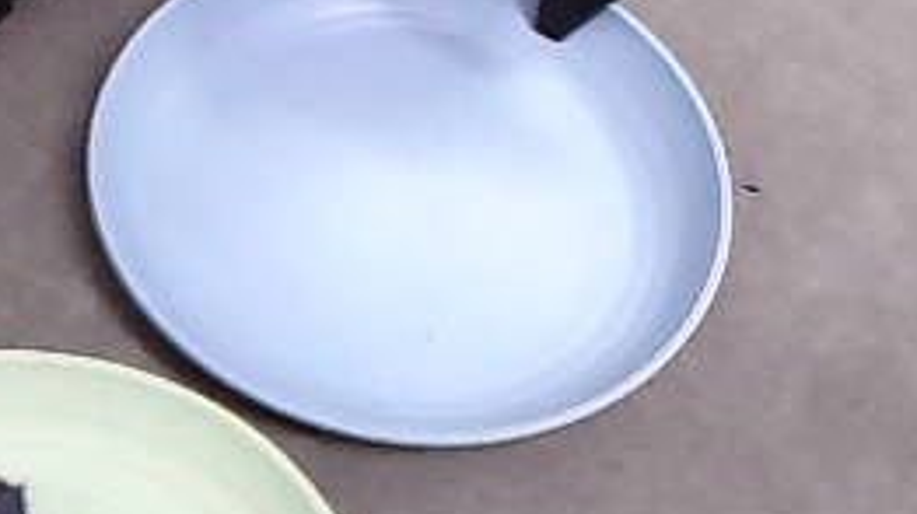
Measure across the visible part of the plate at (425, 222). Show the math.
Physical span: about 20.3 cm
Edge pixels: (92, 188), (729, 188)
Span in the image = 729 - 92 = 637 px
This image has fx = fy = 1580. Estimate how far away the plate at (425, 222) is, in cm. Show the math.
Depth = focal length * physical span / span in the image = 1580 * 20.3 / 637 = 50.4 cm
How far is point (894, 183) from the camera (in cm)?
56.2
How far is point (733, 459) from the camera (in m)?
0.48
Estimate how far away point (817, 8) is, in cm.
61.1
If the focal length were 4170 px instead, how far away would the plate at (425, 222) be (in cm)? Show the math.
Depth = focal length * physical span / span in the image = 4170 * 20.3 / 637 = 132.9 cm
